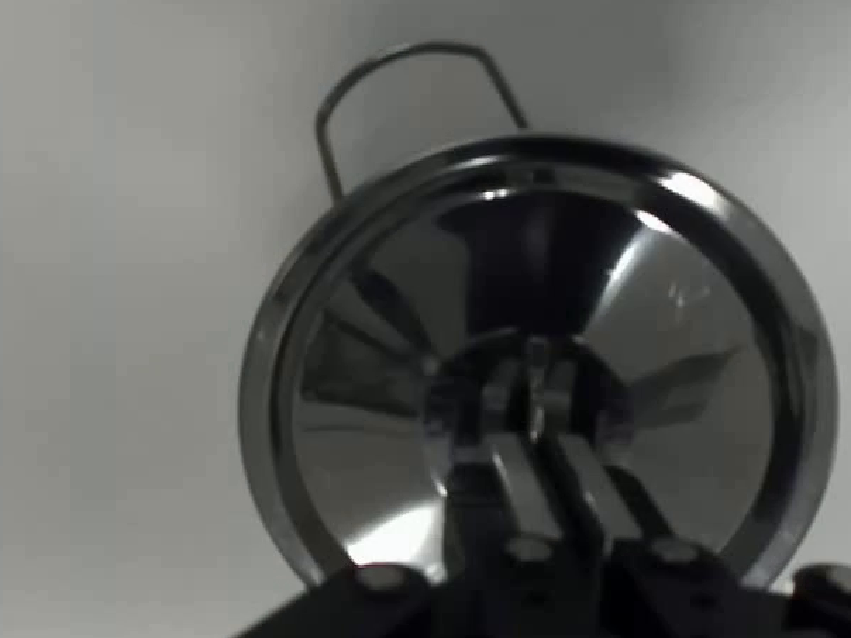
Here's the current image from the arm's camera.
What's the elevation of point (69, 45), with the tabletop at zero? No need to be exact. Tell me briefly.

Measured up from the tabletop, point (69, 45) is at 0 centimeters.

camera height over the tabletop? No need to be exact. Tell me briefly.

The lens's height over the tabletop is 24 centimeters.

